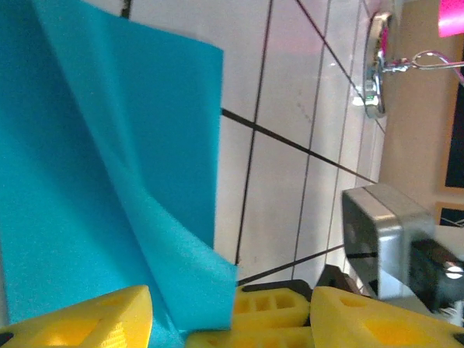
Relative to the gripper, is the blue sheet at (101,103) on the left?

yes

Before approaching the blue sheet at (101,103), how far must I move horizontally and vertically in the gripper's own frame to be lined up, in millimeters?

44 millimeters to the left and 52 millimeters up

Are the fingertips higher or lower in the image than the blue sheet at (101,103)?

lower

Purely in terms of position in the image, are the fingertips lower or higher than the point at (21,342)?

higher

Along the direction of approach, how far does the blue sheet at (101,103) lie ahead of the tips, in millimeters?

~38 millimeters

